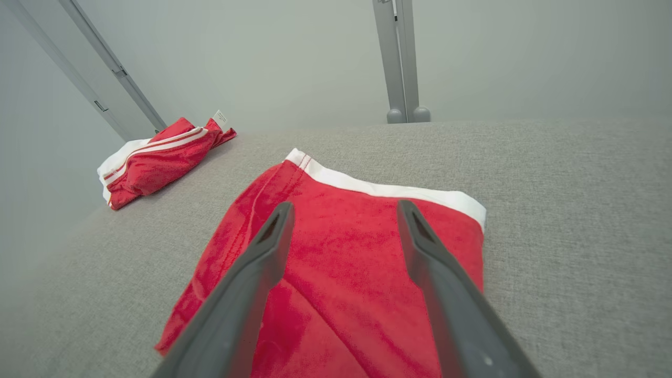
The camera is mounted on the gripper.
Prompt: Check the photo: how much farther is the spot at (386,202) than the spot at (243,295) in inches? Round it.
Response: 4 in.

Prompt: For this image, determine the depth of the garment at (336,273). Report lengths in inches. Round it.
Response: 6 in.

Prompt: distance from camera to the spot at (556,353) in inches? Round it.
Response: 5 in.

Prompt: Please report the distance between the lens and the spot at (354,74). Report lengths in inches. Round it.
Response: 25 in.

